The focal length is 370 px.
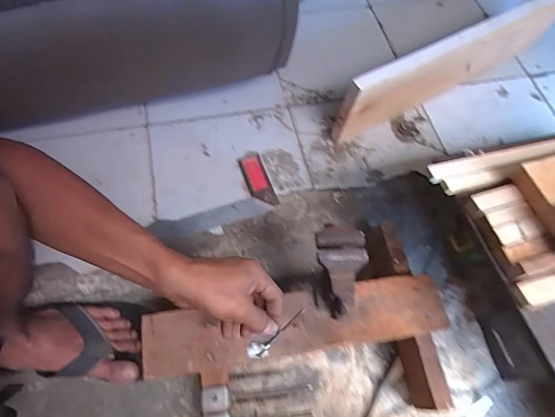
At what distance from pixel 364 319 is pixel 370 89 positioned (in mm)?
393

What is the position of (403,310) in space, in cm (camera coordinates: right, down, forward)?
(17.5, 14.2, 52.2)

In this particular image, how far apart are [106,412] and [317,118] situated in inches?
25.21

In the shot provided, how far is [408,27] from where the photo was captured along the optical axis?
1.092 m

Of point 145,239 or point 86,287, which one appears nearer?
point 145,239

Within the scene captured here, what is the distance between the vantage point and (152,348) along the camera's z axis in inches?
18.66

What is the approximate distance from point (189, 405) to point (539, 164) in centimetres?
56.2

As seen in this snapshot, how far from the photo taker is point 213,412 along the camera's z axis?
47.0cm

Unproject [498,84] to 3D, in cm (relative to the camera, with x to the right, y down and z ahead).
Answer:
(51.1, -28.7, 87.4)

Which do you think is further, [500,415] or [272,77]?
[272,77]

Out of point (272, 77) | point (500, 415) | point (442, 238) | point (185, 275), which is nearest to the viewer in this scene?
point (185, 275)

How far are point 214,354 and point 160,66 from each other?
0.457 metres

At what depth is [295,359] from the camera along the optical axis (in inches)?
22.78

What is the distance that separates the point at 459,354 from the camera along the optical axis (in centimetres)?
60.4

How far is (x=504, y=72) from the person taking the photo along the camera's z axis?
0.907 meters

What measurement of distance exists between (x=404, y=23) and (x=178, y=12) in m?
0.780

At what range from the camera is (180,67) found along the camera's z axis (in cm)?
62.3

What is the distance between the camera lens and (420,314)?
520 millimetres

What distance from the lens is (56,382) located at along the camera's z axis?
1.729ft

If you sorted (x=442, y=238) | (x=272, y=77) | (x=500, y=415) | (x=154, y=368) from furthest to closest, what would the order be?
(x=272, y=77) > (x=442, y=238) > (x=500, y=415) > (x=154, y=368)

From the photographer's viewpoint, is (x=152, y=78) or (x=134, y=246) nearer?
(x=134, y=246)

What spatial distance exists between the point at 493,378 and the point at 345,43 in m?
0.789

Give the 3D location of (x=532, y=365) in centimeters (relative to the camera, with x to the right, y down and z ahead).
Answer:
(36.8, 22.6, 54.7)
